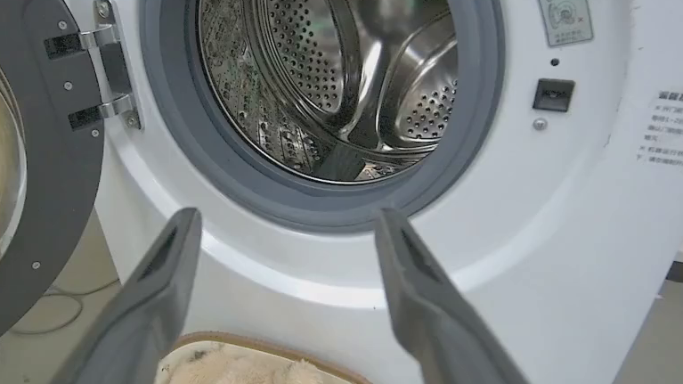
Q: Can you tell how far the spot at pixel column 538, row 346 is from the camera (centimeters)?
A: approx. 40.7 cm
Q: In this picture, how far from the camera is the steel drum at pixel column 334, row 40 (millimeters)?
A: approx. 729 mm
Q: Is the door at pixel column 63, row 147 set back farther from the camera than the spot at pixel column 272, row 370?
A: no
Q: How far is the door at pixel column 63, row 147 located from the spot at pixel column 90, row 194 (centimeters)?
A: approx. 6.2 cm
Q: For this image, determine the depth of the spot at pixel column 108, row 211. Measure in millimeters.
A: approx. 554 mm
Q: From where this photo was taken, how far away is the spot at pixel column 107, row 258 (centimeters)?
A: approx. 92.1 cm
